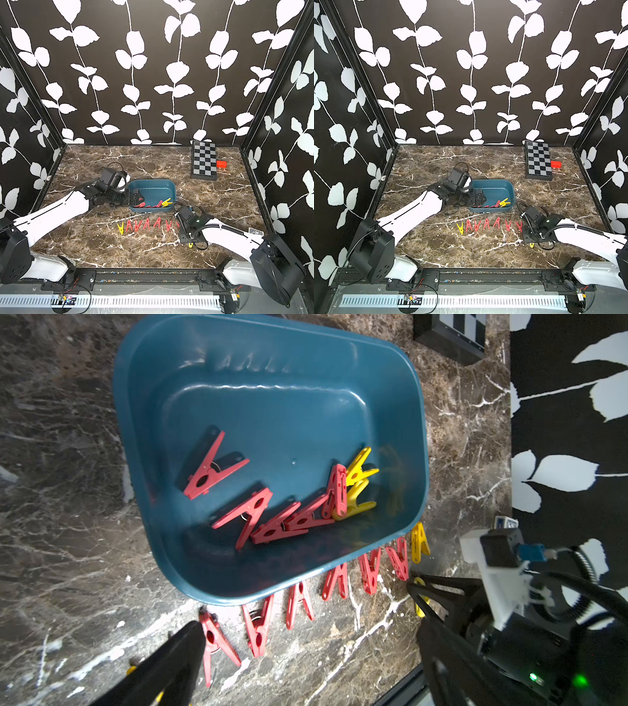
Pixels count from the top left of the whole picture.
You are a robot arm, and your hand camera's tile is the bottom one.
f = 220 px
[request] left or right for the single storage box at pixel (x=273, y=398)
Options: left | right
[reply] left
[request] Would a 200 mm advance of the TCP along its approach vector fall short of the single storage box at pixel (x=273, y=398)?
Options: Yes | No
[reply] No
